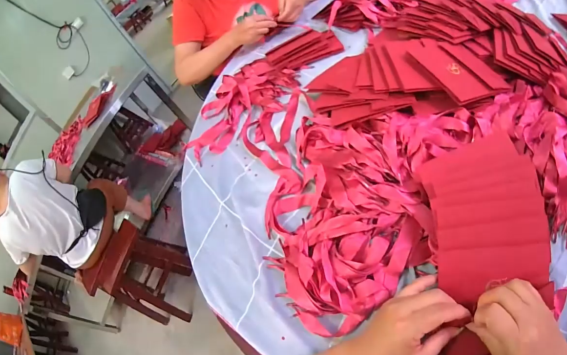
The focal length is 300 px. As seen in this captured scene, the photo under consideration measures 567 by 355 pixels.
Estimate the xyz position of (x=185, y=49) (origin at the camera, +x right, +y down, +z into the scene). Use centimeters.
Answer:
(-35.0, -43.0, 91.5)

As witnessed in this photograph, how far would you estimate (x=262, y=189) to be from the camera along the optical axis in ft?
1.756

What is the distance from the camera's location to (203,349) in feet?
4.474

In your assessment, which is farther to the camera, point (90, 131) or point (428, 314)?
point (90, 131)

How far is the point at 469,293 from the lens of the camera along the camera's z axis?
0.881ft

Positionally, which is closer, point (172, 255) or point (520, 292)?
point (520, 292)

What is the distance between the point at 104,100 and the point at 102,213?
766 millimetres

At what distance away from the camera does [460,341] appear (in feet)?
0.816

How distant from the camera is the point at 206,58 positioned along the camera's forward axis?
88.1 cm

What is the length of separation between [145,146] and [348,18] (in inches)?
76.93

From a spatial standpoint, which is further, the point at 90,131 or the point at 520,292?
the point at 90,131

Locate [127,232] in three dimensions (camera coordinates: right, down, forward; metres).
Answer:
(-0.781, 0.233, 1.321)

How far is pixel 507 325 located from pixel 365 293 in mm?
196

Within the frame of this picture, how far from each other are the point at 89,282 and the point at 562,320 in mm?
1752

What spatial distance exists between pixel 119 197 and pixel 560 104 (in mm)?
1867

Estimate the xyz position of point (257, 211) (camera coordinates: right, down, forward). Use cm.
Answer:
(-4.5, 5.6, 50.9)

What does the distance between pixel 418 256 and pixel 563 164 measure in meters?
0.241

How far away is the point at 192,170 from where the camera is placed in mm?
670

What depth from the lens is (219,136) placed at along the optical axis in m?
0.681

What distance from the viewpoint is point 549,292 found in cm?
20.6

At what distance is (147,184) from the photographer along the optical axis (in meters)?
2.054
